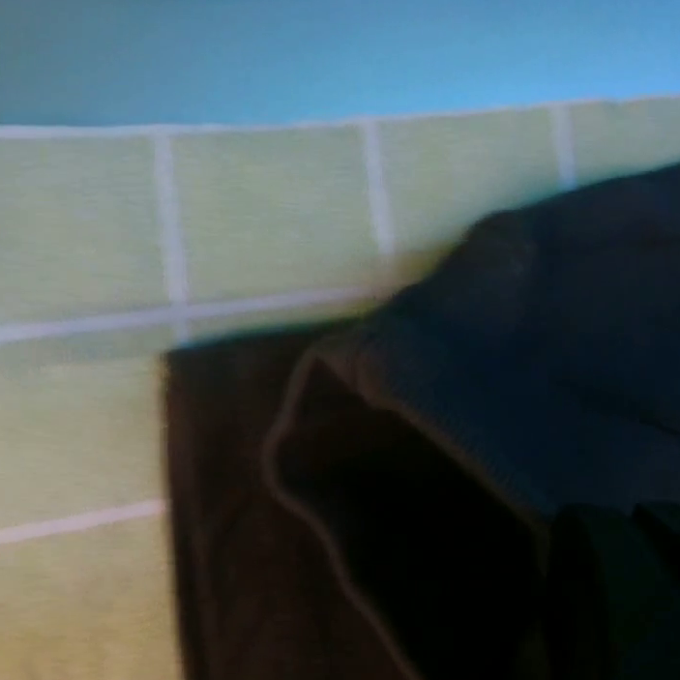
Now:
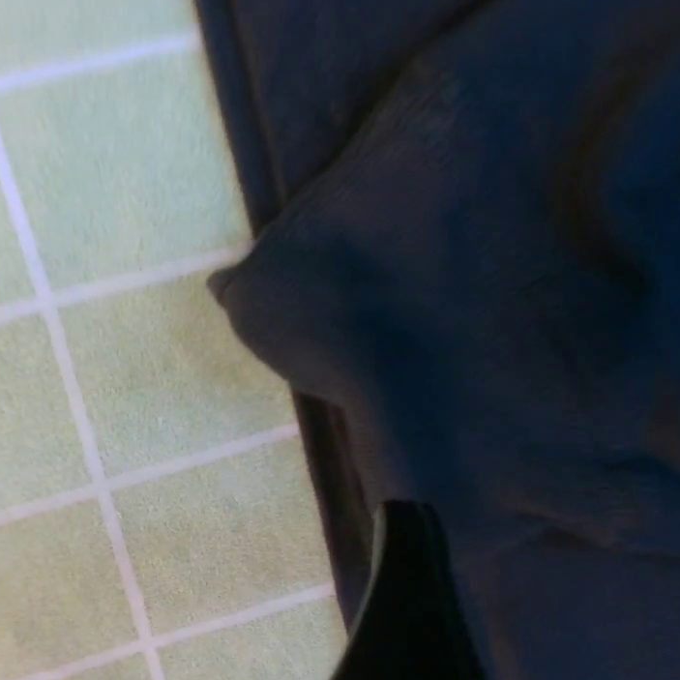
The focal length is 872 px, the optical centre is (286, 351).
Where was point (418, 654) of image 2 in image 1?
on the gripper
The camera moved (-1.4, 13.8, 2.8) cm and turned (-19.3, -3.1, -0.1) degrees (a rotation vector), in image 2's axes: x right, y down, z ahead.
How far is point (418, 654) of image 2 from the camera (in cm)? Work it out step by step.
In image 1: it moves with the camera, so can't triangulate
Estimated depth ~ 8.3 cm
